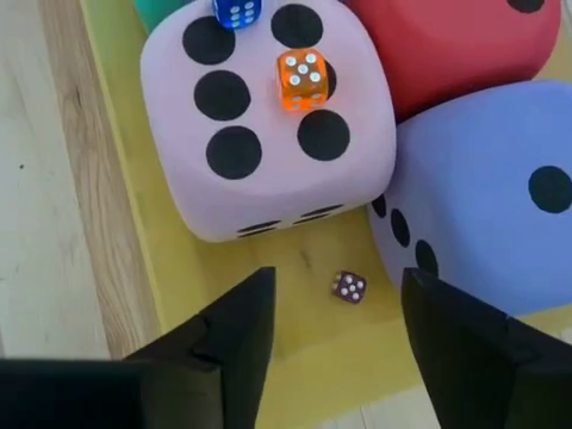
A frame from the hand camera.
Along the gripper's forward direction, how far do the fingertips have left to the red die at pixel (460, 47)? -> about 2.1in
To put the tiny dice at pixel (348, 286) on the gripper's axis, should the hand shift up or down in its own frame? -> down
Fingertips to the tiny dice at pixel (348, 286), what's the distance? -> about 3.6in
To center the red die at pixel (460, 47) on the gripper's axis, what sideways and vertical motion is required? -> right by 1.7in; up by 2.5in
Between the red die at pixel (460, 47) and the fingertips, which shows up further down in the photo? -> the fingertips
